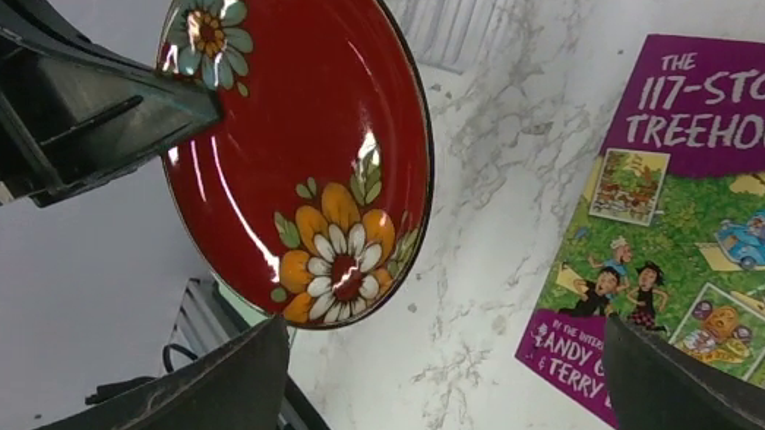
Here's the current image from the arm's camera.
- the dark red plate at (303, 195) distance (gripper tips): 12.7 cm
